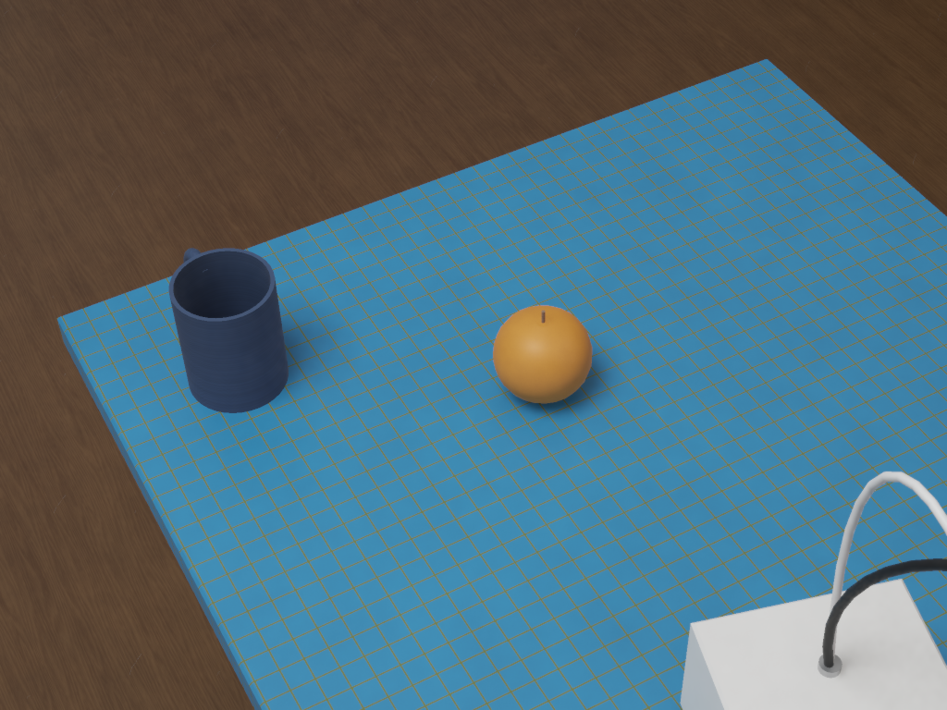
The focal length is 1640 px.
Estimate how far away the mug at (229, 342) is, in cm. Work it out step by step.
Real size ≈ 11.5 cm
Edges: (216, 249), (240, 411)
Size in pixels = √((240 - 216)² + (411 - 249)²) = 164 px
Depth = focal length × real size / size in pixels = 1640 × 11.5 / 164 = 115.0 cm
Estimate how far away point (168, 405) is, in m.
1.158
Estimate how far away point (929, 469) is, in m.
1.103
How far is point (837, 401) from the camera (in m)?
1.147
